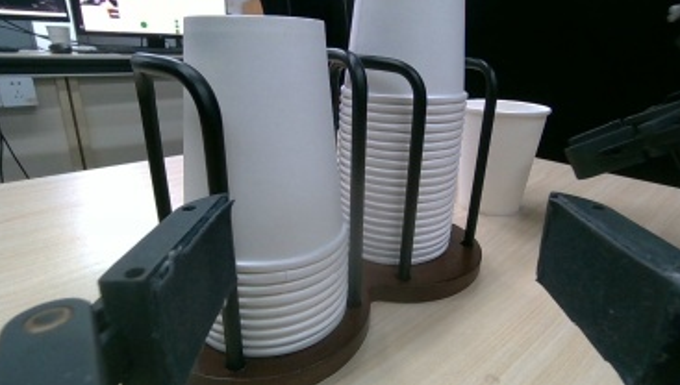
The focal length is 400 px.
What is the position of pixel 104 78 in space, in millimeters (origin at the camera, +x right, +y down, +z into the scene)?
(-806, -391, 1378)

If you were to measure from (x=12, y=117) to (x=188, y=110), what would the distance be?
4.784ft

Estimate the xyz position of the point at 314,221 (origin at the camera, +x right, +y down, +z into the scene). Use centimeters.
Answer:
(-1.0, 1.2, 16.2)

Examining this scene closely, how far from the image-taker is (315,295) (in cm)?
17.0

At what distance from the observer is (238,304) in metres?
0.154

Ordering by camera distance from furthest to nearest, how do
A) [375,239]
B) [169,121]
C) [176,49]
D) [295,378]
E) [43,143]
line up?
[176,49] → [169,121] → [43,143] → [375,239] → [295,378]

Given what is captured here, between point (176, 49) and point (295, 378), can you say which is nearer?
point (295, 378)

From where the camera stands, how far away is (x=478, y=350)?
0.620ft

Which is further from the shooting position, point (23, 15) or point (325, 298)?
point (23, 15)

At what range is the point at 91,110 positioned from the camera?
4.521 feet

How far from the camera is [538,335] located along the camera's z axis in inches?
7.85

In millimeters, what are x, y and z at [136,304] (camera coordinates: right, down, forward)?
(-33, 18, 64)

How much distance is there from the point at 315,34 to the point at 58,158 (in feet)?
4.998

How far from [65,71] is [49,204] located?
1176 mm

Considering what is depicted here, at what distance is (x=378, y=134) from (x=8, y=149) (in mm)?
1453

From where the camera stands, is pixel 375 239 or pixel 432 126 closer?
pixel 432 126

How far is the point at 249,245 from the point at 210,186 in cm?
3.1

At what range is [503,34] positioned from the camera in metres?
0.679

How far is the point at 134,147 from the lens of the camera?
4.932 ft

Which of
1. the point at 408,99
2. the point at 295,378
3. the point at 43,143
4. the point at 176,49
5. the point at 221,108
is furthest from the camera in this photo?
the point at 176,49

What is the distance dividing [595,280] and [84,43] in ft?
6.094

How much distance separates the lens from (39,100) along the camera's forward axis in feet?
4.170

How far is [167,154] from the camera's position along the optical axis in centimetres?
159.2
